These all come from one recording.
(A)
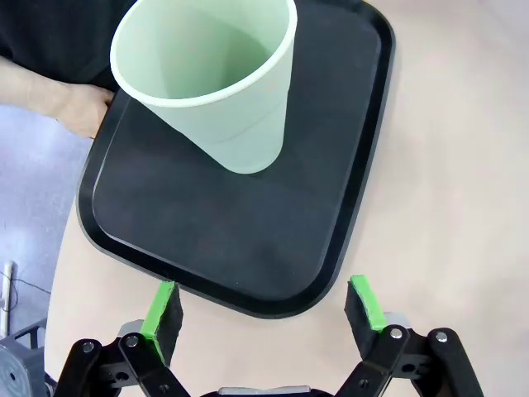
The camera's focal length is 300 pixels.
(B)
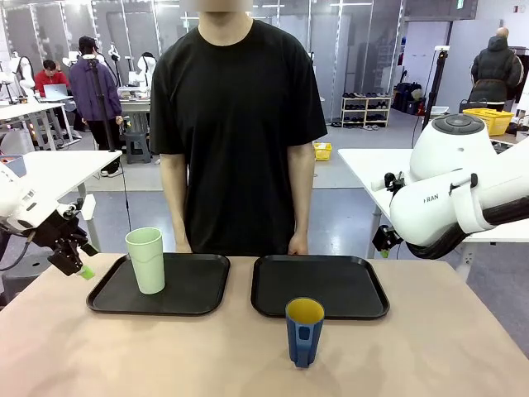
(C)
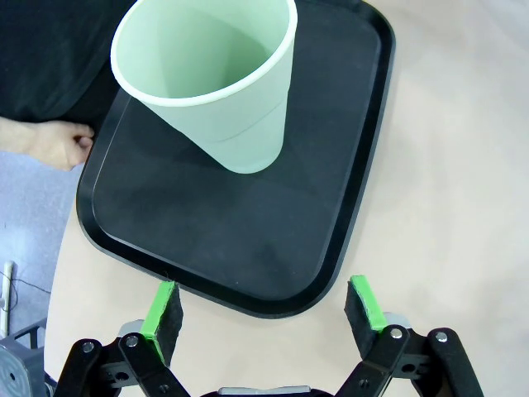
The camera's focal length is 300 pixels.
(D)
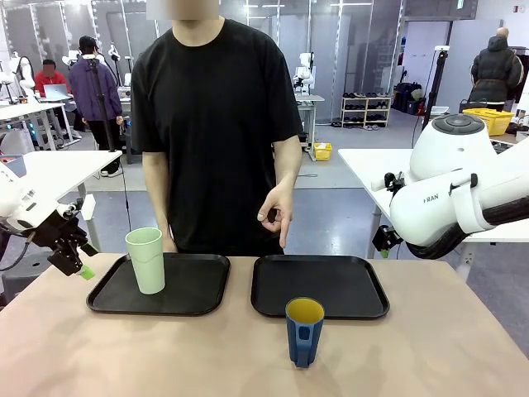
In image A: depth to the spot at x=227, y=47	18 centimeters
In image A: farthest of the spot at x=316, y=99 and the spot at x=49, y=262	the spot at x=49, y=262
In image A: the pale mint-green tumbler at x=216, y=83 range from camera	21 centimeters
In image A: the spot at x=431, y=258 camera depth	24 centimeters
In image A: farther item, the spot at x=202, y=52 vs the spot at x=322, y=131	the spot at x=322, y=131
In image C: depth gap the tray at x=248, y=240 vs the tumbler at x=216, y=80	4 centimeters
